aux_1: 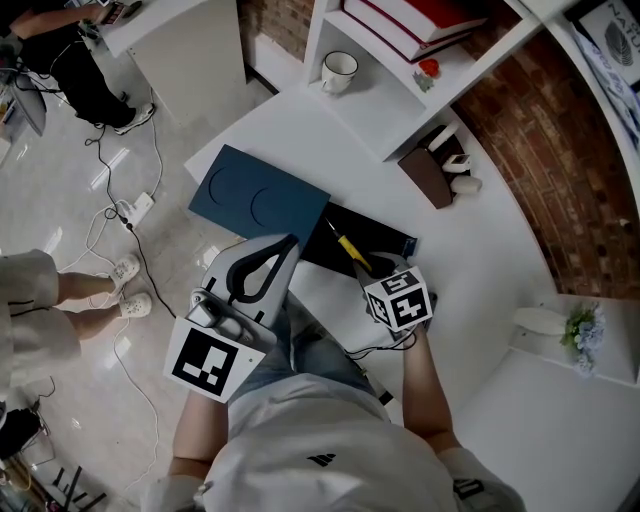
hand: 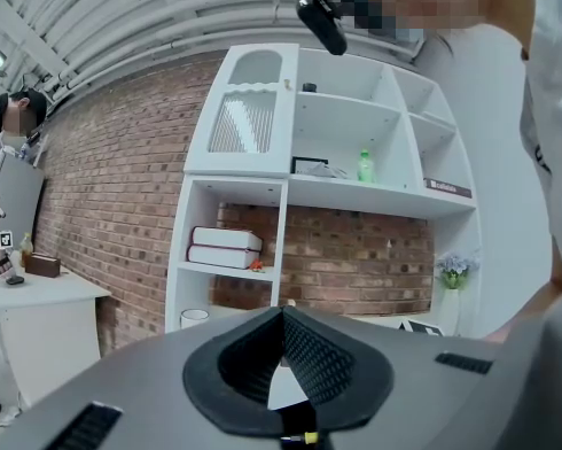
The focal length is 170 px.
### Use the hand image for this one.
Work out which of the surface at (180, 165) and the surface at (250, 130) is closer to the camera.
the surface at (250, 130)

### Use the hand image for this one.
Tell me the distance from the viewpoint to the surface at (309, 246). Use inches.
28.4 inches

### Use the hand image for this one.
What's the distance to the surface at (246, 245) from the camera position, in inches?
18.0 inches

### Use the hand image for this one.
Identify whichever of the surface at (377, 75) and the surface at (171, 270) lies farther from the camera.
the surface at (377, 75)

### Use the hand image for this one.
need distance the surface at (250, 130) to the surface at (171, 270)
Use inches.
17.9 inches

